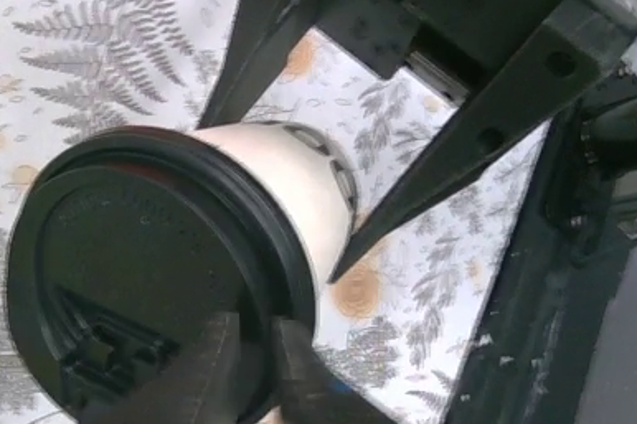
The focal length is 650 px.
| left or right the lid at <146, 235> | left |
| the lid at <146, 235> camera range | 15.1 cm |
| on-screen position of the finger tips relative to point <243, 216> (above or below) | below |
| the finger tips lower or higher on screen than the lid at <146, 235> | lower |
